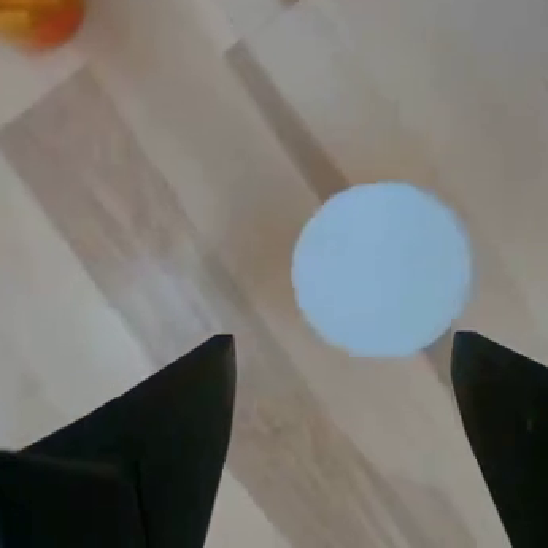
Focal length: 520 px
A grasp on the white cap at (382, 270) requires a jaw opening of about 4.6 cm.
